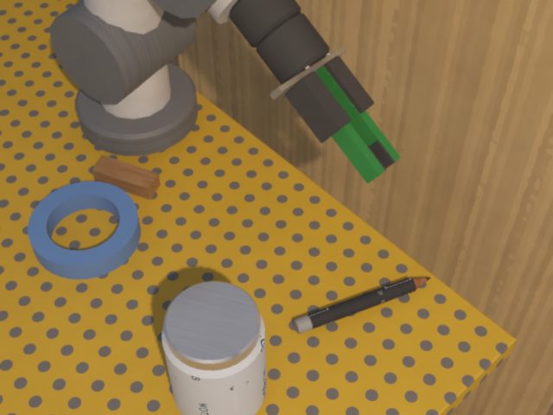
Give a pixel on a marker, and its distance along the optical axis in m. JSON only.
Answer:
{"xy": [358, 304], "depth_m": 0.795}

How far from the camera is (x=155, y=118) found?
36.83 inches

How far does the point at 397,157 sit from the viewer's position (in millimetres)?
777

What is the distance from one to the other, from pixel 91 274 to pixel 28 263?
0.235ft

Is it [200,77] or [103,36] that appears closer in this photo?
[103,36]

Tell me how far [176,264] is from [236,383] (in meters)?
0.211

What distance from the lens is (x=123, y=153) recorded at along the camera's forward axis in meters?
0.937

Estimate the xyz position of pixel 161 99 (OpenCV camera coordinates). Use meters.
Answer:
(-0.133, -0.124, 0.936)

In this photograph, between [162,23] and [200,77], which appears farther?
[200,77]

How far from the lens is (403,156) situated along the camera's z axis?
113.4 centimetres

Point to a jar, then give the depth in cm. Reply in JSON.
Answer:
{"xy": [215, 350], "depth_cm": 64.2}

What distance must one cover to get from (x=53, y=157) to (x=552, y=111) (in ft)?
1.854

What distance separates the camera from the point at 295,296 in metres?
0.818

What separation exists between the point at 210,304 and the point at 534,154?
0.466 m

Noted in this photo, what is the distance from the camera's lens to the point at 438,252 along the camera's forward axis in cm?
119.3

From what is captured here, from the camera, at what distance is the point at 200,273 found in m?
0.837

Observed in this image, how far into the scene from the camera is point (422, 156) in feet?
3.609

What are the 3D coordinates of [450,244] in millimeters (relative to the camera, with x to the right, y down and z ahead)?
(248, 52, 1159)

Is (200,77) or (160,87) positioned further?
(200,77)
